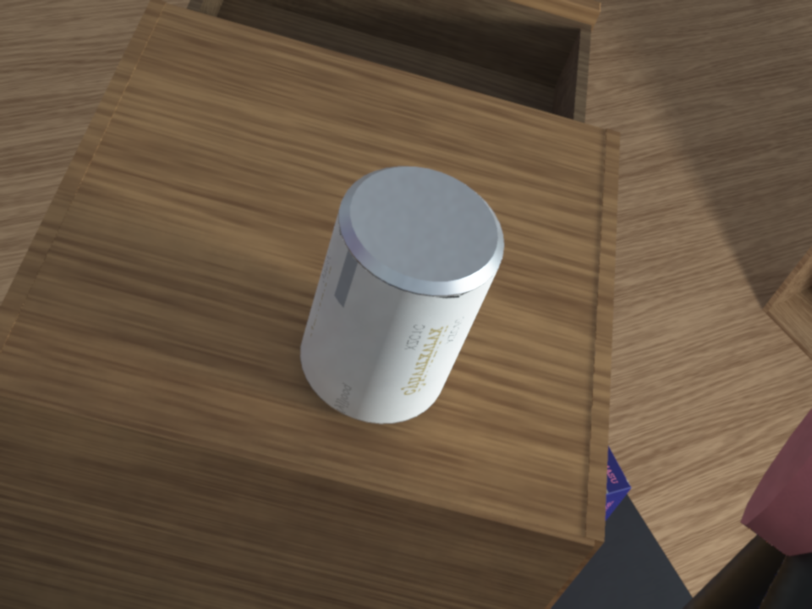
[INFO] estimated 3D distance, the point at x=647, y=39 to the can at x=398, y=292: 101.0 in
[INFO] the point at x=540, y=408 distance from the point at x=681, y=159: 84.5 in
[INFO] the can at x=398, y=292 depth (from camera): 19.0 in
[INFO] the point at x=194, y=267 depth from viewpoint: 23.5 in
